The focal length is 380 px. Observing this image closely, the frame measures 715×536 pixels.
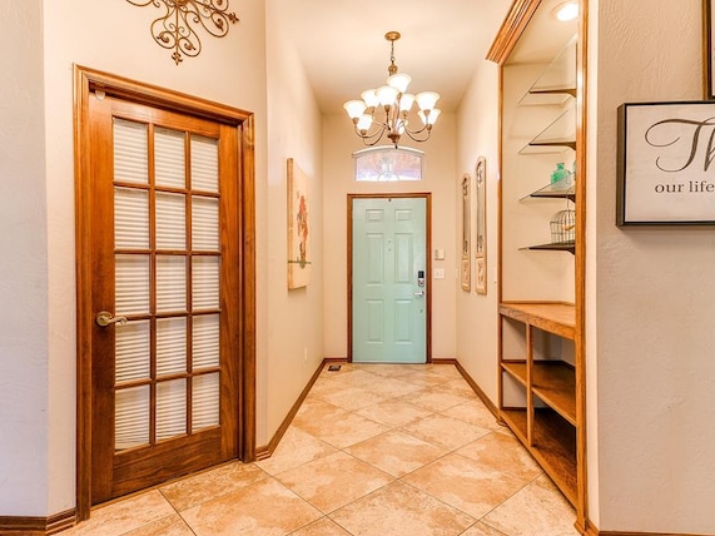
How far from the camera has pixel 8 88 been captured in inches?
66.4

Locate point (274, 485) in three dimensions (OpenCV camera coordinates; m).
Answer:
(-0.45, 1.18, 2.03)

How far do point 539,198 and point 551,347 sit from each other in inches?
44.0

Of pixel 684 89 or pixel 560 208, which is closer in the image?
pixel 684 89

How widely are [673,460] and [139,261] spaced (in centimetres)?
263

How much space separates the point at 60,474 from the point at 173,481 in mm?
541

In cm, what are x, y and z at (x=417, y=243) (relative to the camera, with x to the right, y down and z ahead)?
(76, -30, 467)

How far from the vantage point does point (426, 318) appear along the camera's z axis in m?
4.65

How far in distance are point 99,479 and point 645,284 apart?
265 cm

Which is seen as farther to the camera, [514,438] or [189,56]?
[514,438]

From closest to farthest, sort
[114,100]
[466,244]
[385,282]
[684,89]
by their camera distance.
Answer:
[684,89] < [114,100] < [466,244] < [385,282]

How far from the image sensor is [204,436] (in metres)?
2.21

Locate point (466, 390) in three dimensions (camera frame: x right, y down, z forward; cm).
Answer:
(107, 120, 360)

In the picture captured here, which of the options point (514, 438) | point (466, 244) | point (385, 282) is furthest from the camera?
point (385, 282)

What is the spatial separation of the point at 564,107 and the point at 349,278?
2899 millimetres

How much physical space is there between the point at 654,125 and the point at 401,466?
2103mm

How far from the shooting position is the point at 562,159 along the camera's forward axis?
9.01ft

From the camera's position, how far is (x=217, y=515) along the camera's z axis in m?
1.78

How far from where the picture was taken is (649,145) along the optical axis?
1.46 metres

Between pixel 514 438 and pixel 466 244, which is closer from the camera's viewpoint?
pixel 514 438

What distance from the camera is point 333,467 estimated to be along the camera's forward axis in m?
2.20

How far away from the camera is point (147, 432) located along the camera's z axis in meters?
2.04

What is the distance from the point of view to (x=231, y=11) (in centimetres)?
227
